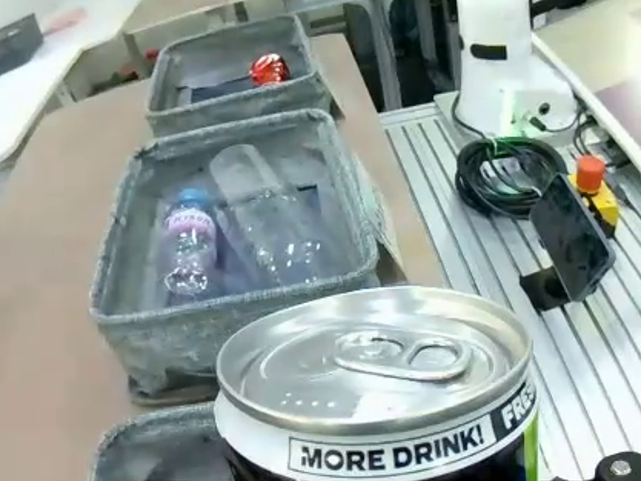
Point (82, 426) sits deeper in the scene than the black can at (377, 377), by 33.0 cm.
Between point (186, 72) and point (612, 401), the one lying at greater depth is point (186, 72).
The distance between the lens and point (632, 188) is 73.4 cm.
